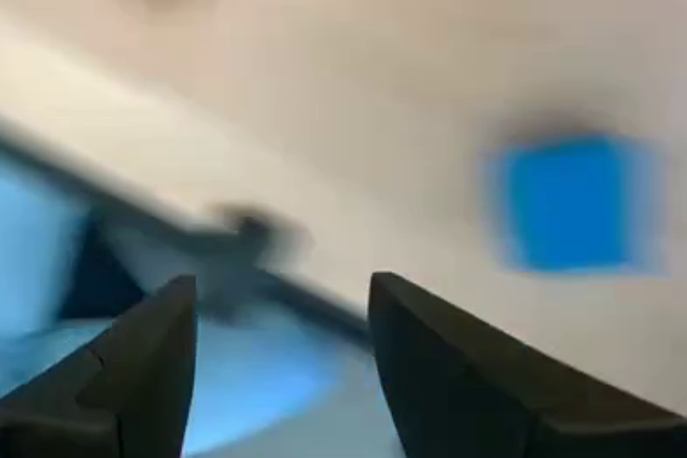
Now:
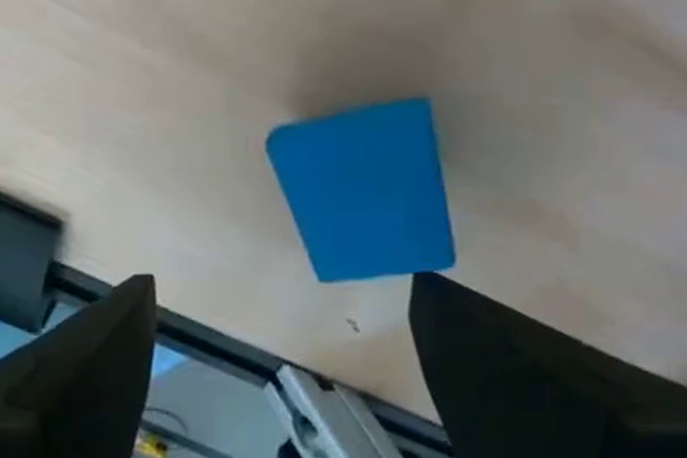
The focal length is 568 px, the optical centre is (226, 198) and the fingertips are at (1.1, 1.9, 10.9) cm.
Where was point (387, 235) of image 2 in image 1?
[590, 232]
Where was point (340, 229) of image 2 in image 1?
[552, 226]
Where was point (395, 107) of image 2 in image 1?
[601, 142]
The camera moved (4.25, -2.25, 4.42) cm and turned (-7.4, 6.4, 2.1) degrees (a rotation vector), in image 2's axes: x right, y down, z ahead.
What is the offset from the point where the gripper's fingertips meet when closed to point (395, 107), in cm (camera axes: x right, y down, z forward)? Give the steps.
Match in image 1: (601, 142)
Lens distortion: small
Without the rotation = (601, 142) rotated by (7.4, -6.4, -2.1) degrees = (519, 60)
Disparity in x = 519 − 395 = 124 px
Pixels from centre = 519 − 226 = 293 px
Depth = (focal length × move right − pixels from centre × move ahead) / disparity = (568 × 4.25 − 293 × 4.42) / 124 = (2414 − 1295.06) / 124 = 1118.94 / 124 = 9.0 cm
Right of the camera = (x − centre x) × depth / focal length = (395 − 226) × 9.0 / 568 = 2.7 cm
Down from the camera = (y − centre y) × depth / focal length = (107 − 198) × 9.0 / 568 = -1.4 cm
Offset = (right, down, depth) − fingertips = (2.7, -1.4, 9.0) − (1.1, 1.9, 10.9) = (1.6, -3.3, -1.9) cm
Between the fingers? no
